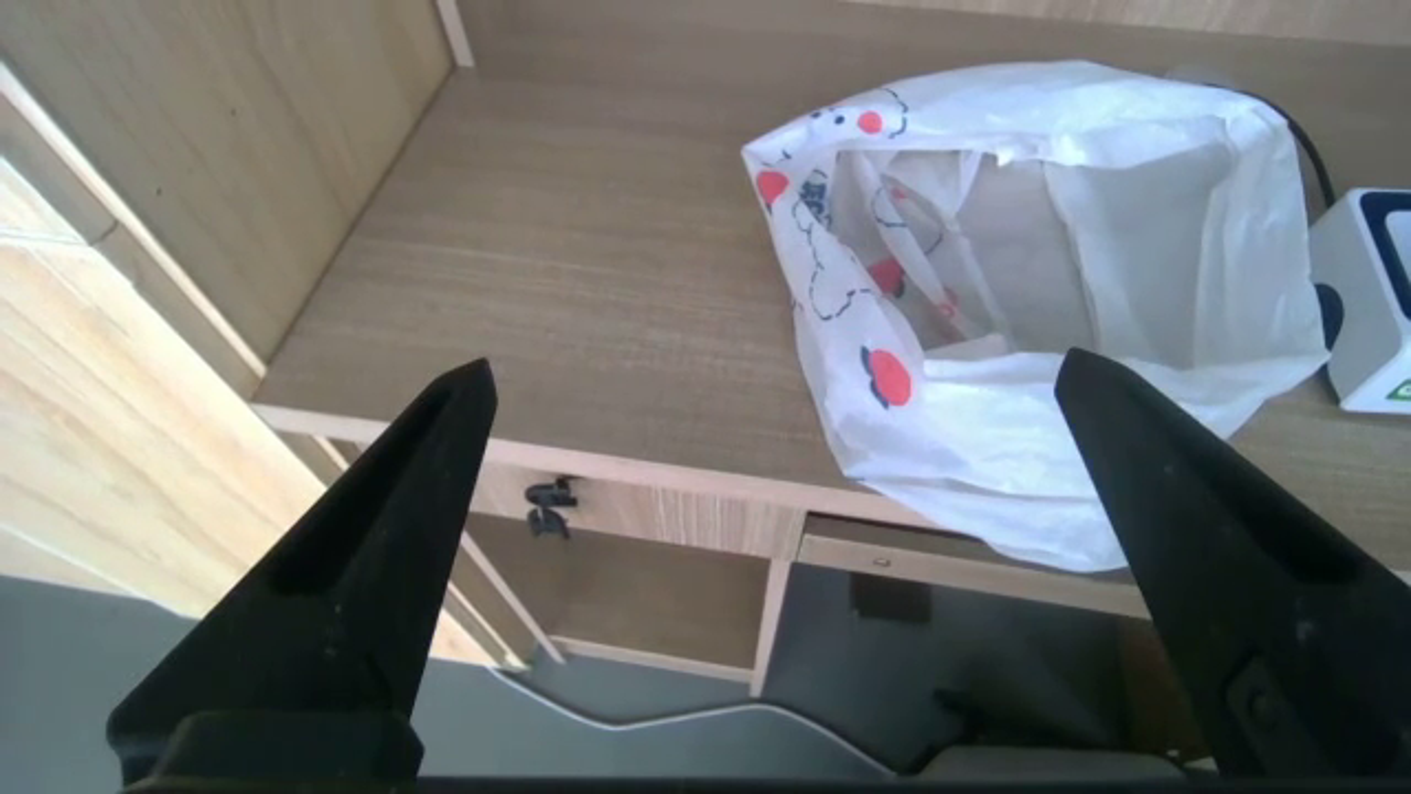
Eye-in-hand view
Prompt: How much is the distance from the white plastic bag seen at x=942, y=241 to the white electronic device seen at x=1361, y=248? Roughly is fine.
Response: approximately 0.22 meters

